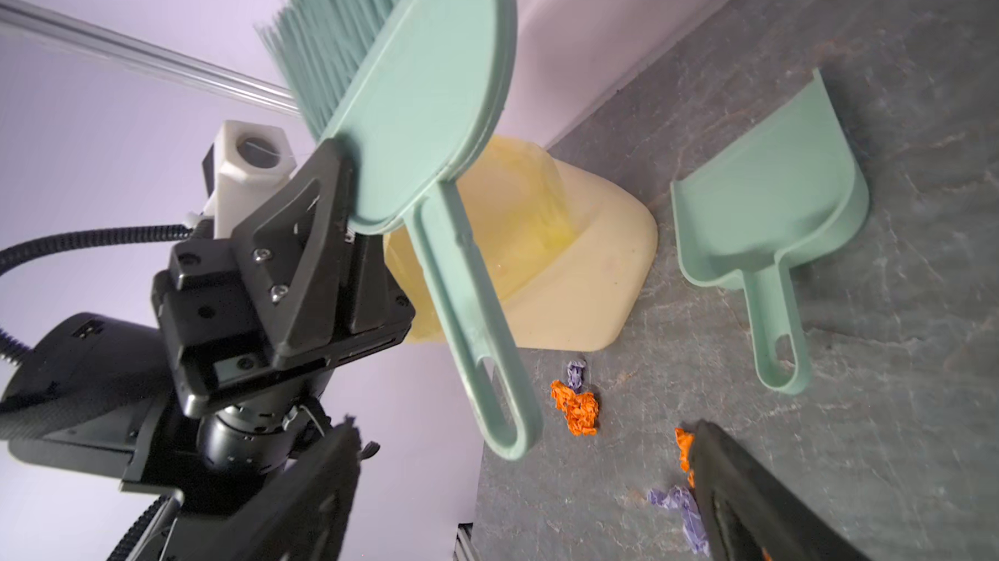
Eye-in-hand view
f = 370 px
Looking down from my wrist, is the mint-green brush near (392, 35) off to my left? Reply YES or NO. YES
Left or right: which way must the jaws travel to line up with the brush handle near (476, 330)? left
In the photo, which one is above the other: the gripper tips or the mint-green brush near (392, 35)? the mint-green brush near (392, 35)
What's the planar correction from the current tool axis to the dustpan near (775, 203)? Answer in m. 0.196 m to the right, 0.024 m down
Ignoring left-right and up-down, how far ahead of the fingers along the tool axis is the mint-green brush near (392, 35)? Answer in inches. 2.9 in
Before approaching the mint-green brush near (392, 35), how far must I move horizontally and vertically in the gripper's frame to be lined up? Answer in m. 0.041 m to the left, 0.087 m up
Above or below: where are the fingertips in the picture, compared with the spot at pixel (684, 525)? above
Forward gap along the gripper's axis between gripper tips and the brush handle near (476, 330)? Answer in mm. 26 mm
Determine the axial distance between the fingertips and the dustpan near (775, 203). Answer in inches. 8.0 in
